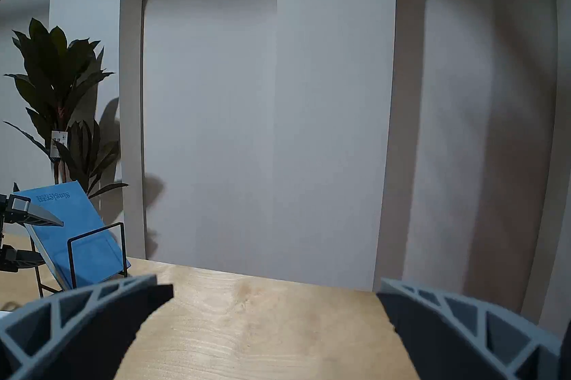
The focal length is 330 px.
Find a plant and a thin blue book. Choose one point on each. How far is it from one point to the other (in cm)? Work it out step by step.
Plant: at (86, 157), depth ~ 157.1 cm
Thin blue book: at (98, 260), depth ~ 59.7 cm
Difference across the image ~ 64.4 cm
Depth difference = 157.1 - 59.7 = 97.4 cm
Distance = sqrt(difference across the image**2 + depth difference**2) = sqrt(64.4**2 + 97.4**2) = 116.8 cm
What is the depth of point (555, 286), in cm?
128.6
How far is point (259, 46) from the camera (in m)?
1.598
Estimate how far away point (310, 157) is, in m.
1.456
